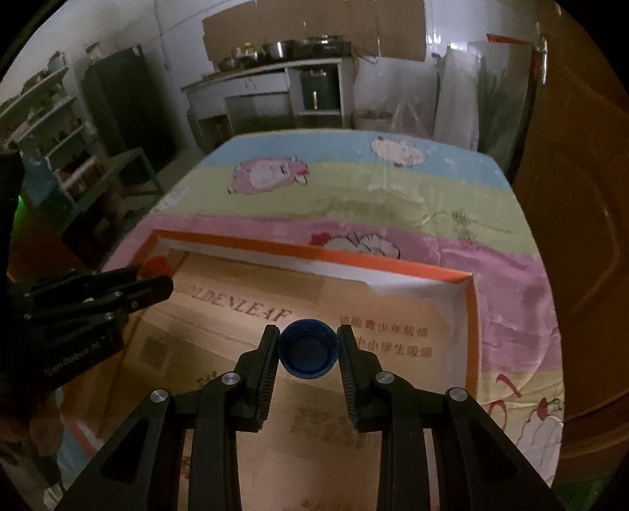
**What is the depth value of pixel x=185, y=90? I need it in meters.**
1.277 m

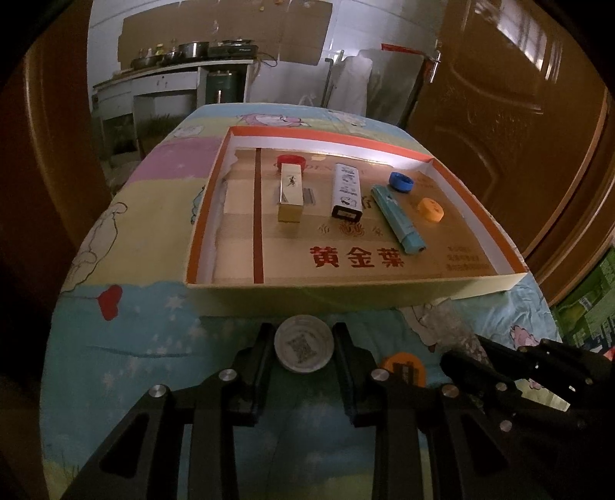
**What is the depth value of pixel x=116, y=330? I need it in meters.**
0.104 m

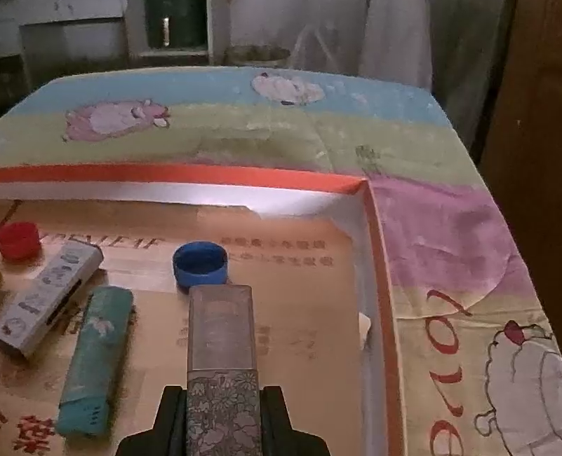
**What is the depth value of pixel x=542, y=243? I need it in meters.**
0.681 m

